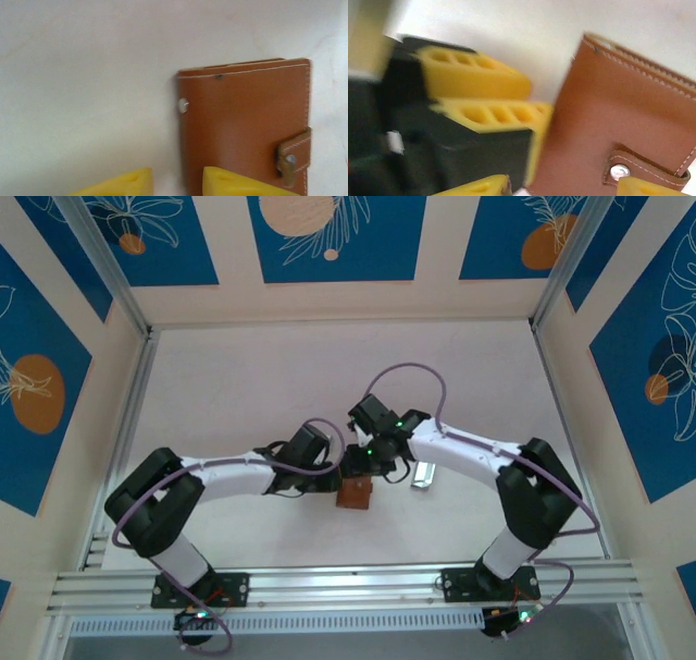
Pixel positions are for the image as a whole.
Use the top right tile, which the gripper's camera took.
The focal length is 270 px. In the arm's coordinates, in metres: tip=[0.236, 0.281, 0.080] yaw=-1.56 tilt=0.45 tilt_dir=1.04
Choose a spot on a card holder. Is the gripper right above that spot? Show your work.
Card holder: pixel (629, 114)
Spot straight below the gripper: (601, 136)
Gap right in the image ~ 0.014 m
Gap up in the image ~ 0.015 m
Image right, in the arm's axes = (cos(yaw), sin(yaw)) = (cos(-1.56), sin(-1.56)) = (0.011, -1.000)
Image up, in the arm's axes = (-sin(yaw), cos(yaw)) = (1.000, 0.011)
Move = gap right * image right + gap up * image up = 0.014 * (0.011, -1.000) + 0.015 * (1.000, 0.011) = (0.015, -0.014) m
Target = tip + move = (0.236, 0.281) + (0.015, -0.014) = (0.251, 0.267) m
Length of the move = sqrt(0.015**2 + (-0.014)**2) = 0.021 m
Lined up (within 0.02 m)? 0.021 >= 0.02, so no
